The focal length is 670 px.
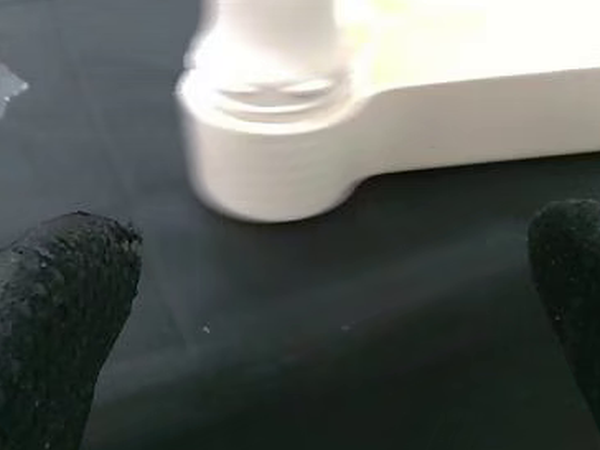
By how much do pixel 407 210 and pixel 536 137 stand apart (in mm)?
48

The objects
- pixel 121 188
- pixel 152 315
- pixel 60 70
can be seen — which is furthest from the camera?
pixel 60 70

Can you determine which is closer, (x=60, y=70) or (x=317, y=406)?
(x=317, y=406)

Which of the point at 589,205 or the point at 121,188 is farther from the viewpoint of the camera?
the point at 121,188

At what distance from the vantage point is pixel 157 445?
151 millimetres

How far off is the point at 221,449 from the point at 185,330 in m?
0.028

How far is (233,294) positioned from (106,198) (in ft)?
0.177

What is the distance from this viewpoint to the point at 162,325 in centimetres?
15.8

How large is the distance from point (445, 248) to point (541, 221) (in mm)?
83

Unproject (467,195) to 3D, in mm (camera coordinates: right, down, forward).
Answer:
(47, -9, 192)

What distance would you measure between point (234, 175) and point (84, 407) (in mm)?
101

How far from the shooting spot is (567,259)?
0.089 m

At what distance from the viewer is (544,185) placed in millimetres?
197

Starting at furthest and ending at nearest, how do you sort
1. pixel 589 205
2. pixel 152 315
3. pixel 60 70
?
pixel 60 70
pixel 152 315
pixel 589 205

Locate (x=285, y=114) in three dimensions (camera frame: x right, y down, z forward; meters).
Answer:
(-0.004, -0.028, 0.168)

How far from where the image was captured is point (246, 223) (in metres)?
0.185

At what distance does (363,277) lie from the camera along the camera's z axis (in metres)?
0.170

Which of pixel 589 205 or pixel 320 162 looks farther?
pixel 320 162

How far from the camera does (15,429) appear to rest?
0.064 meters

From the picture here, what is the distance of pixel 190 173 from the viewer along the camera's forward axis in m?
0.200

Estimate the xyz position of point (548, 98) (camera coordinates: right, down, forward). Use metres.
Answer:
(0.071, -0.036, 0.192)

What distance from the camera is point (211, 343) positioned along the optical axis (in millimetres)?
156
